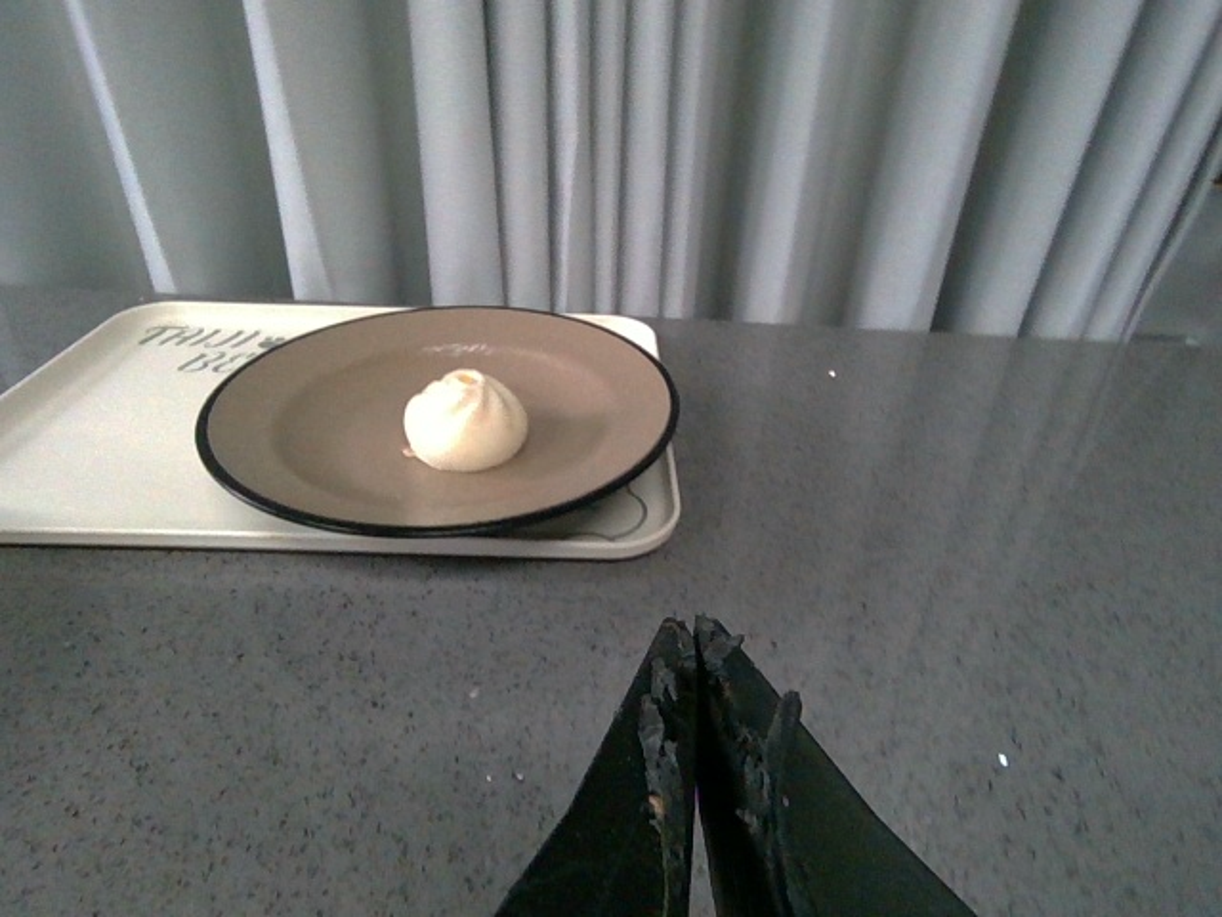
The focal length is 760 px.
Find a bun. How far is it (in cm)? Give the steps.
Pixel: (463, 421)
Opposite edges: (412, 453), (514, 397)
Size in the image = √((514 - 412)² + (453 - 397)²) = 116 px
Real size ≈ 5.5 cm
Distance from the camera = focal length × real size / size in the image = 760 × 5.5 / 116 = 36.0 cm
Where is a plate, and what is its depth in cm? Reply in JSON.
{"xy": [304, 428], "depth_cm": 38.0}
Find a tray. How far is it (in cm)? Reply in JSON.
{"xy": [94, 440], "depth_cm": 43.0}
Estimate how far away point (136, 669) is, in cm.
28.8
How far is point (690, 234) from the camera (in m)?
0.574
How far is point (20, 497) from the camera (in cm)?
38.0
